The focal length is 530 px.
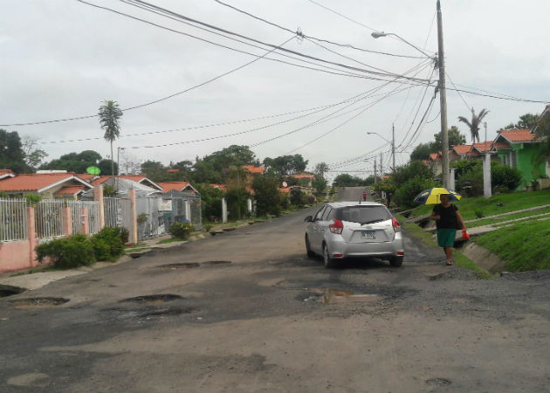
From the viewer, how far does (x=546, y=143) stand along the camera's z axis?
4461 millimetres

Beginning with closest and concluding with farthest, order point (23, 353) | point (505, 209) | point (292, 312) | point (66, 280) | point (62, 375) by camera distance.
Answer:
point (62, 375) < point (23, 353) < point (292, 312) < point (66, 280) < point (505, 209)

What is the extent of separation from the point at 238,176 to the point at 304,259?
2971 cm

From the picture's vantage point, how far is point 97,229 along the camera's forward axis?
1994cm

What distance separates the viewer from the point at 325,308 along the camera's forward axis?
7.81m

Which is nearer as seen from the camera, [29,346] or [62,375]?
[62,375]

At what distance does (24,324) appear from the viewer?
7.67 meters

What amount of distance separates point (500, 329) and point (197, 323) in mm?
3800

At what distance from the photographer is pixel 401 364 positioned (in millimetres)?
5066

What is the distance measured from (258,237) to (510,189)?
15.3 m

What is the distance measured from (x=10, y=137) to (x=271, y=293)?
6334 cm

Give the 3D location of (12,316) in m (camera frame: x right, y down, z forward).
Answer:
(-4.12, 1.89, 8.34)

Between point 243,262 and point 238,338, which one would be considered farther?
point 243,262

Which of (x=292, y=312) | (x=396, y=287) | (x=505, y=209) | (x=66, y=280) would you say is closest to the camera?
(x=292, y=312)

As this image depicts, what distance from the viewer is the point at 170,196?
29.9 meters

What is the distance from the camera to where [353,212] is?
12406 millimetres

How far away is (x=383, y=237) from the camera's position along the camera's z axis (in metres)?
12.0

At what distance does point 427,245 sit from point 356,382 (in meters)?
13.0

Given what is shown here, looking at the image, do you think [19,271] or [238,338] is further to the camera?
[19,271]

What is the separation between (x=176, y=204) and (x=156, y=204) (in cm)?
293

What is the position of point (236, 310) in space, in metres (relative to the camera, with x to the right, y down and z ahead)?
(-0.58, 1.71, 7.96)

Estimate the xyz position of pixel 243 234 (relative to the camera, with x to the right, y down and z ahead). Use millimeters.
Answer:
(-1635, 1949, 27234)

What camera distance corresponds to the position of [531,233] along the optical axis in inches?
456
